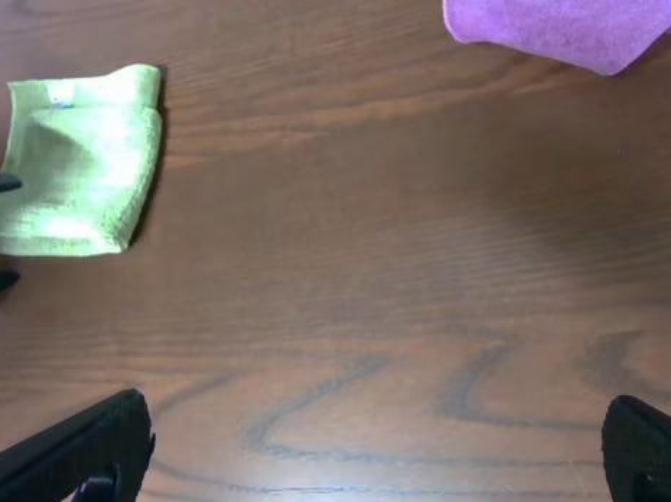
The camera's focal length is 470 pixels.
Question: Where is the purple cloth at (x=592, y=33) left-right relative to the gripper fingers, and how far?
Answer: Right: 5.4 inches.

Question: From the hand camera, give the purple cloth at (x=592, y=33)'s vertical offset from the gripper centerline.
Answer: Up: 3.1 inches.

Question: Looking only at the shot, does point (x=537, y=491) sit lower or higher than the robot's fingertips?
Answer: Lower.

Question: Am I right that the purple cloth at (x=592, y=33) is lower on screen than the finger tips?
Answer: No.

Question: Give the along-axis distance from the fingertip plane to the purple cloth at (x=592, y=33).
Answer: 9.9 inches.

